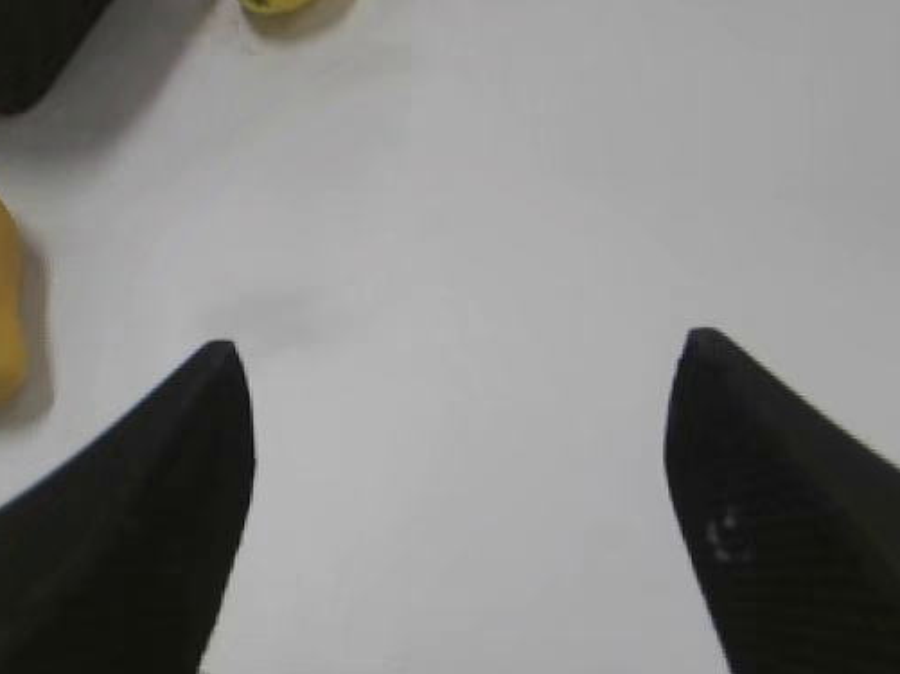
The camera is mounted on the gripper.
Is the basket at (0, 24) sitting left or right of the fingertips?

Left

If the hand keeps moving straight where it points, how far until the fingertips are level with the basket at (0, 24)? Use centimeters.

Roughly 28.9 centimetres

